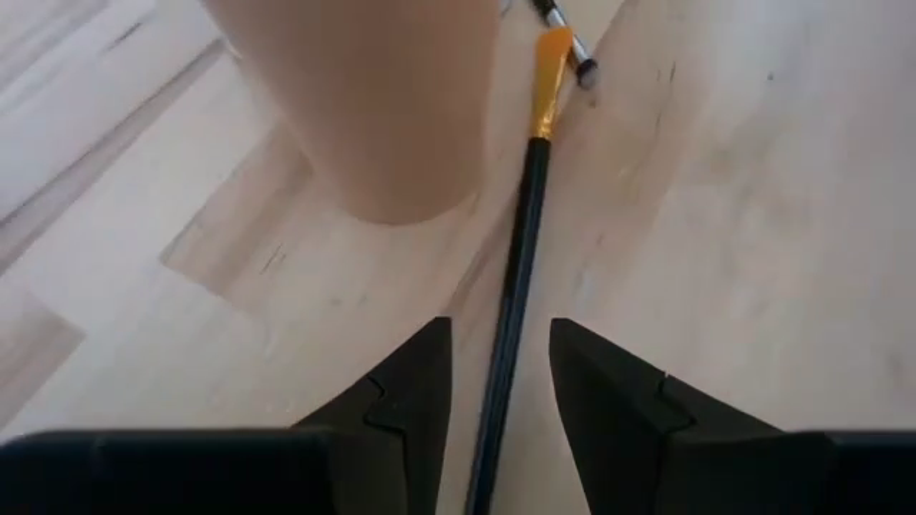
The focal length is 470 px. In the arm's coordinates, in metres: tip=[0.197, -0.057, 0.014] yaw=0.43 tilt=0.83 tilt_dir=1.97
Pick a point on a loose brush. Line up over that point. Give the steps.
Loose brush: at (518, 272)
Going straight down, the gripper lands at: (496, 367)
Error right in the image ≈ 0.008 m
Error up in the image ≈ 0.028 m
Image right, in the arm's axes = (cos(yaw), sin(yaw)) = (cos(0.43), sin(0.43)) = (0.909, 0.417)
Image up, in the arm's axes = (-sin(yaw), cos(yaw)) = (-0.417, 0.909)
Move = error right * image right + error up * image up = 0.008 * (0.909, 0.417) + 0.028 * (-0.417, 0.909) = (-0.004, 0.029) m
New position = tip + move = (0.197, -0.057) + (-0.004, 0.029) = (0.193, -0.028) m
Distance to move = sqrt((-0.004)^2 + 0.029^2) = 0.029 m
Lined up before the move (within 0.02 m)? 0.029 >= 0.02, so no
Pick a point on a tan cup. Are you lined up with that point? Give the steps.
Tan cup: at (375, 99)
Going straight down, the gripper lands at: (496, 367)
Error right in the image ≈ -0.029 m
Error up in the image ≈ 0.042 m
Image right, in the arm's axes = (cos(yaw), sin(yaw)) = (cos(0.43), sin(0.43)) = (0.909, 0.417)
Image up, in the arm's axes = (-sin(yaw), cos(yaw)) = (-0.417, 0.909)
Move = error right * image right + error up * image up = -0.029 * (0.909, 0.417) + 0.042 * (-0.417, 0.909) = (-0.044, 0.026) m
New position = tip + move = (0.197, -0.057) + (-0.044, 0.026) = (0.153, -0.031) m
Distance to move = sqrt((-0.044)^2 + 0.026^2) = 0.051 m
Lined up (within 0.02 m)? 0.051 >= 0.02, so no
